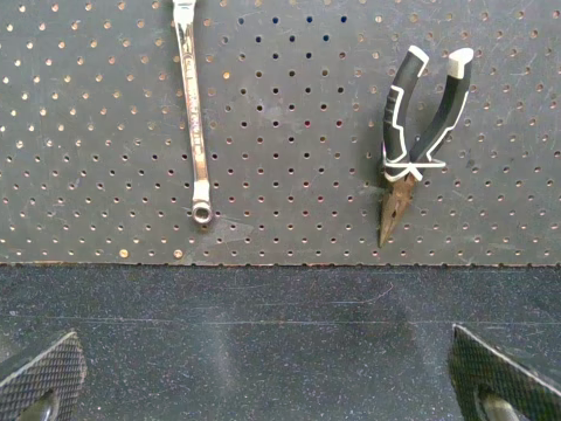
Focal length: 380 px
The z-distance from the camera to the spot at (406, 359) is 27.3 centimeters.
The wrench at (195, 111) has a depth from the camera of 30.4 centimeters.
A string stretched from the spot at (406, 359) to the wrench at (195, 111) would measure 24.6 centimeters.
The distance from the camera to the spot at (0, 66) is 29.3 centimeters.
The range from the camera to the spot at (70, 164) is 32.3 centimeters.
